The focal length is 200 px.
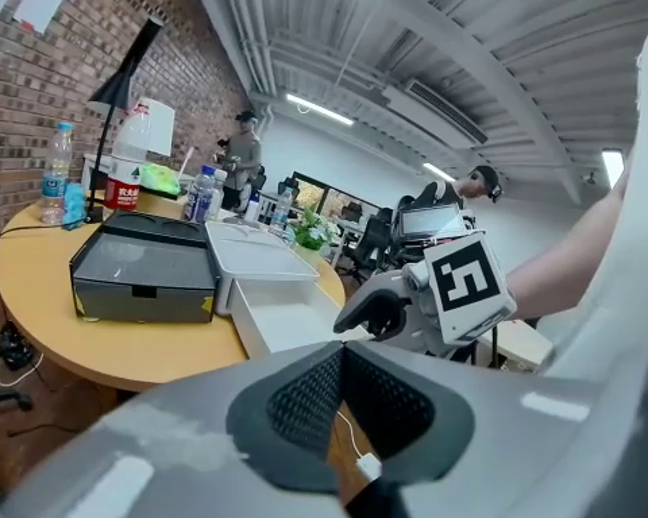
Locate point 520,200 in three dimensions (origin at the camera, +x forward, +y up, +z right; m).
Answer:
(2.815, 1.020, 3.730)

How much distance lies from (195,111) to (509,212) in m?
5.379

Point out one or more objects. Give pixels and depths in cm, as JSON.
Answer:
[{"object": "drawer", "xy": [289, 323], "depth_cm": 36.2}]

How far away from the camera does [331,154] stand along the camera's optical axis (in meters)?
3.799

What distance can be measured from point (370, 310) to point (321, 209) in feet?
12.982

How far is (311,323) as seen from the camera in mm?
382

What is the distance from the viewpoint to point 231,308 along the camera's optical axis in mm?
315

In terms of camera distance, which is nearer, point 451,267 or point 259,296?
point 451,267

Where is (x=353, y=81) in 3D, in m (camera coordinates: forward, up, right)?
(2.033, 2.270, 0.352)

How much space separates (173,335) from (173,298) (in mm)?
51

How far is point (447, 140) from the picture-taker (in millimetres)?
2442

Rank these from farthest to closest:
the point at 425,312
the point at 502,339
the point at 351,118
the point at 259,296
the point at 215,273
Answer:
the point at 351,118
the point at 502,339
the point at 259,296
the point at 215,273
the point at 425,312

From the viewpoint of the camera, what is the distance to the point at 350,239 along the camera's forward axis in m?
3.096

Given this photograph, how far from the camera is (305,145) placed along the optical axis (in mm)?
3710

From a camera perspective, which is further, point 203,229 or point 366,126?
point 366,126

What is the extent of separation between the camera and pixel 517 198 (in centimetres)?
285.6

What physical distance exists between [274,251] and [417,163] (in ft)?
14.509

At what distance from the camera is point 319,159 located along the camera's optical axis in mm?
3818
